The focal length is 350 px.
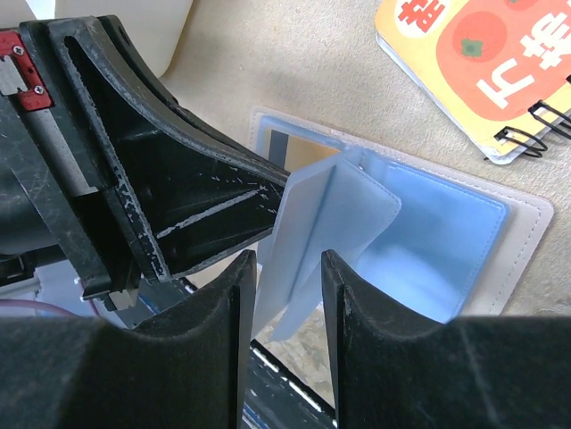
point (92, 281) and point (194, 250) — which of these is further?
point (194, 250)

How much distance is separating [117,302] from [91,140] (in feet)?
0.19

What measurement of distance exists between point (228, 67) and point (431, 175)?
0.14m

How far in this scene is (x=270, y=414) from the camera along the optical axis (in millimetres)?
269

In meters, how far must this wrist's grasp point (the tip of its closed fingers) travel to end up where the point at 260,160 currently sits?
0.04

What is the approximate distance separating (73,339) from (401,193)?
0.485 ft

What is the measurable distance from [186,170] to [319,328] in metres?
0.13

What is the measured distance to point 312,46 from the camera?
17.7cm

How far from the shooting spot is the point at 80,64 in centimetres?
10.4

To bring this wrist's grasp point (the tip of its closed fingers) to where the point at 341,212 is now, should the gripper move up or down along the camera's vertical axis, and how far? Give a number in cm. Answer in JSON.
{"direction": "up", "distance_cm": 1.9}

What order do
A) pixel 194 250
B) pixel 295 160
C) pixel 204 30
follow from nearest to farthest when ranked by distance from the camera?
pixel 194 250, pixel 295 160, pixel 204 30

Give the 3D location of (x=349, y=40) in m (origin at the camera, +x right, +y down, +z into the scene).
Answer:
(0.027, -0.084, 0.164)

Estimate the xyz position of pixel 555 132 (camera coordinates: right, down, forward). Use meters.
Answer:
(0.092, -0.030, 0.121)

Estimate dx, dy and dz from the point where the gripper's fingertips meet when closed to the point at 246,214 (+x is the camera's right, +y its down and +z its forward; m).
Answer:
(-0.019, -0.018, 0.010)

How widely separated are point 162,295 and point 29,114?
27.3cm

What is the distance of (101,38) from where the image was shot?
107mm

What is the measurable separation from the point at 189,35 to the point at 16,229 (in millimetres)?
176

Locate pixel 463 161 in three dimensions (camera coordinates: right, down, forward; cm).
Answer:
(7.1, -2.4, 14.3)

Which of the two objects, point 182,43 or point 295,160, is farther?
point 182,43

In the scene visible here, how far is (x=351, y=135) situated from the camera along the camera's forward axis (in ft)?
0.57

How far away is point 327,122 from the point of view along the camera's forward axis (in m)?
0.18

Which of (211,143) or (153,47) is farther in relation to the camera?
(153,47)

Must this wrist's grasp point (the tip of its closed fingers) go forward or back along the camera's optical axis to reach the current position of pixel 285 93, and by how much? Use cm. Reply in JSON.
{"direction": "forward", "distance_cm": 4.6}

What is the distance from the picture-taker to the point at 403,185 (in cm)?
15.8

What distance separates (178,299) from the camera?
1.077ft

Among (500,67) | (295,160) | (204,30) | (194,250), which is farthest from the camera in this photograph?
(204,30)

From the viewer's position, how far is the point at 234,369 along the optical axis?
0.09m
